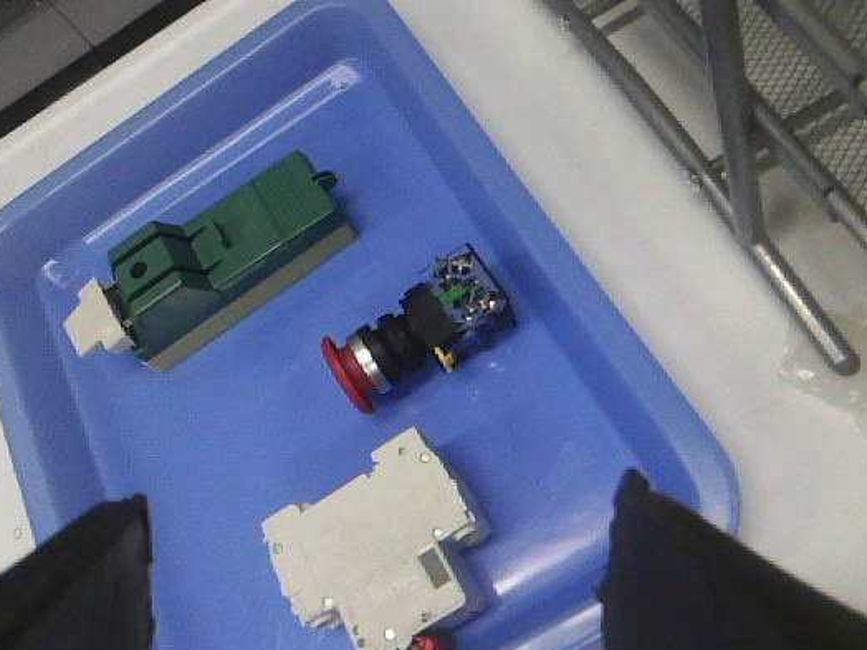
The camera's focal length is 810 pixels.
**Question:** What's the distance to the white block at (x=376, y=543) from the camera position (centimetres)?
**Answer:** 29.7 cm.

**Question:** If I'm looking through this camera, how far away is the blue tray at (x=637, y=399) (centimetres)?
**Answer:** Depth: 29.2 cm.

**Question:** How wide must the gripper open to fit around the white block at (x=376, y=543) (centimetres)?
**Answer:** 7.7 cm or so.

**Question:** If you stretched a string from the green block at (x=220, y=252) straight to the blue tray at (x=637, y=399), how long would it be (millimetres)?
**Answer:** About 196 mm, straight-line.

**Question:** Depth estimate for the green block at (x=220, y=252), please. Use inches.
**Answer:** I'd estimate 14.8 in.

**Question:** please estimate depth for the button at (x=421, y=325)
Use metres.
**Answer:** Somewhere near 0.323 m.

